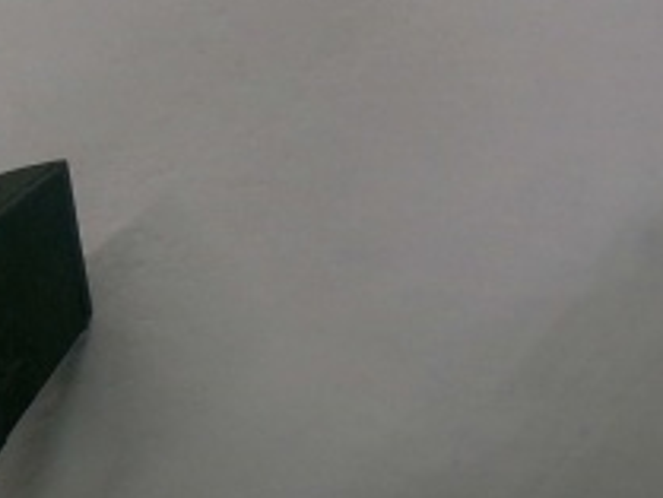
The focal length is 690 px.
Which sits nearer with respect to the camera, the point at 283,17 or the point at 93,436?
the point at 93,436

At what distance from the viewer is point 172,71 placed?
4.56 inches

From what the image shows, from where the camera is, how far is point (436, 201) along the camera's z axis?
0.105m

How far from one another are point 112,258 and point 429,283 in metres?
0.047

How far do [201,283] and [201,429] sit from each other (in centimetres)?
2.1

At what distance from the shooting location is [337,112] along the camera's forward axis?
0.112 meters

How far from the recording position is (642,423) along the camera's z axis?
92 mm

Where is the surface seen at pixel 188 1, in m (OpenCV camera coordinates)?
(-0.025, -0.044, 0.121)

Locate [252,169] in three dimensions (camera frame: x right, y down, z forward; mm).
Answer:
(-12, -13, 109)

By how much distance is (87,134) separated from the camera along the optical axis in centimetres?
11.2

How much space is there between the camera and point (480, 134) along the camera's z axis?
109 millimetres

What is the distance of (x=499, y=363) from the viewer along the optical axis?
96 millimetres

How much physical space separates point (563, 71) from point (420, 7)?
2.7 centimetres

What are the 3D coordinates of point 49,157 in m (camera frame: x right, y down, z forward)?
(-0.044, -0.015, 0.111)

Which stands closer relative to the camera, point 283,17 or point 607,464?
point 607,464

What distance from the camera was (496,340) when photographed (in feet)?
0.320

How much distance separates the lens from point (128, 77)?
11.6 centimetres

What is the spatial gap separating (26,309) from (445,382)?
5.4cm

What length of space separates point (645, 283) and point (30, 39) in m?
0.108

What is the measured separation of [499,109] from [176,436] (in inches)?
2.75
